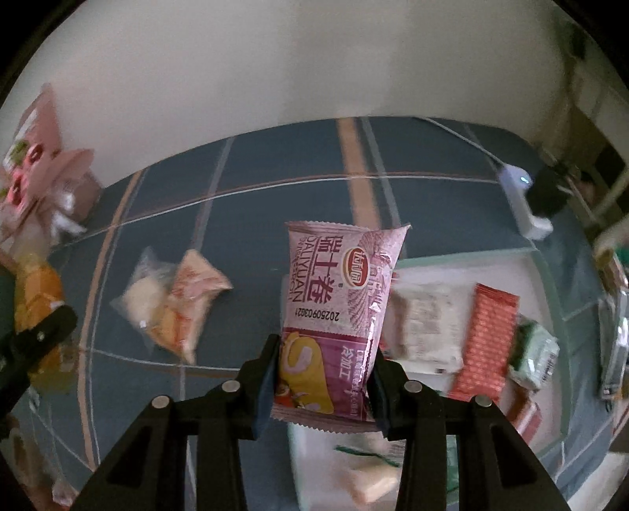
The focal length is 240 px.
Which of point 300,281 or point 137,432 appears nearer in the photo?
point 137,432

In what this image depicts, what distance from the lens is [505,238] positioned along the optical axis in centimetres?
23.7

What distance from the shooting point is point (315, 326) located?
3.61 inches

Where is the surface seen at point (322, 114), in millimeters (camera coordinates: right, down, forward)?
(7, -281, 351)

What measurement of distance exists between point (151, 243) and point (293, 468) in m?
0.33

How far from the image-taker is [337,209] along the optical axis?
27.2 cm

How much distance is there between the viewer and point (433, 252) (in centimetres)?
24.0

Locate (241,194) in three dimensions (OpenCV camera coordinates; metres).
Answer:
(-0.101, -0.110, 0.300)

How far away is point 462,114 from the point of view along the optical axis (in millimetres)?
325

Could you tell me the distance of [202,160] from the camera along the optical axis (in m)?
0.35

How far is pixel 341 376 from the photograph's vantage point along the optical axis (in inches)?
3.32

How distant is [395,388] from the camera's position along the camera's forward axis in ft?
0.24

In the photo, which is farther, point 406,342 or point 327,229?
point 406,342

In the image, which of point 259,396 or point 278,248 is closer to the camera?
point 259,396

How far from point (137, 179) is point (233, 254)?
1.136 ft

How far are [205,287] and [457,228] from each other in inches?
11.04

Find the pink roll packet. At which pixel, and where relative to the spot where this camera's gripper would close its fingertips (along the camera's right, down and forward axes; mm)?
(338, 299), offset (7, -28, -36)

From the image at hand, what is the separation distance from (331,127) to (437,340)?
35.1 centimetres

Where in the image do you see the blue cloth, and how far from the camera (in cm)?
[275, 165], 31.6 cm
